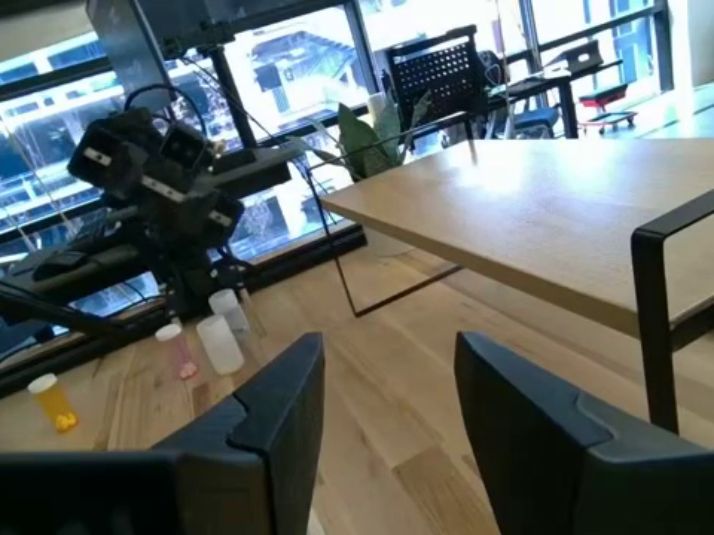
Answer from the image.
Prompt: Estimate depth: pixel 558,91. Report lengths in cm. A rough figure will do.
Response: 299 centimetres from the camera.

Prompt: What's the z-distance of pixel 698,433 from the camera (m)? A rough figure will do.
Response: That's 0.30 metres.

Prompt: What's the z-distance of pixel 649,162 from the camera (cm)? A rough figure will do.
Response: 32 centimetres from the camera.

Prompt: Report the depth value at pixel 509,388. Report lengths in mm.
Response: Its depth is about 78 millimetres.

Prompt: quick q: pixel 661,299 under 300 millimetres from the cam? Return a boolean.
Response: True

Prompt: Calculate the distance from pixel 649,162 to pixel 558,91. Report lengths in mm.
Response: Around 3049 millimetres, point to point.

